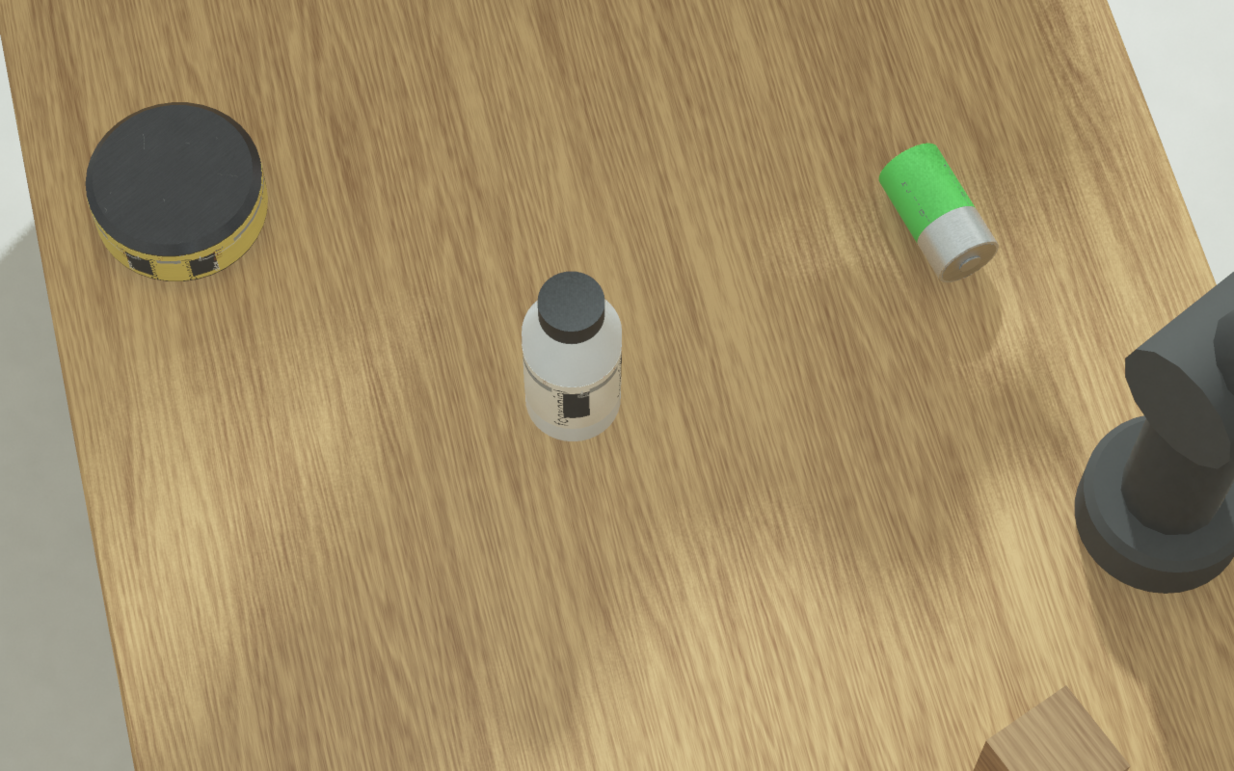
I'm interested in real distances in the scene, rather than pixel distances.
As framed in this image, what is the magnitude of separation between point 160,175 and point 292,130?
82 millimetres

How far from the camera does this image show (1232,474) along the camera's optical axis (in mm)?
1187

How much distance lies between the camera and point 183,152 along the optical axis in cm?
132.0

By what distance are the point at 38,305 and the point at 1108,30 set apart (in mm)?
953

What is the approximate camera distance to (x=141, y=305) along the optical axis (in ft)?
4.344

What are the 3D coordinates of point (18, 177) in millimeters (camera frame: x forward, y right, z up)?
(2092, -458, 159)

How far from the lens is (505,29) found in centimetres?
139.2

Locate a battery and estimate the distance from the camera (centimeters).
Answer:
(938, 212), 131.2 centimeters

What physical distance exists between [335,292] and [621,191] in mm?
150

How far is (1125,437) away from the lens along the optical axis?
126.0cm

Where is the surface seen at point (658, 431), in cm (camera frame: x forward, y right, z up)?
(129.8, 2.0, -2.2)

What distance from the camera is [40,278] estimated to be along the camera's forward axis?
205.6 cm

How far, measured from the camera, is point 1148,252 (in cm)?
134.0

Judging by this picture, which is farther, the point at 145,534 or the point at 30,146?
the point at 30,146

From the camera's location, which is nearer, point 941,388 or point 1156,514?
point 1156,514

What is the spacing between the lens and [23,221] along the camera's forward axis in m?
2.077

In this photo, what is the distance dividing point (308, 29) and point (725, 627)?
38.3 cm

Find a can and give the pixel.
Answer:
(176, 191)
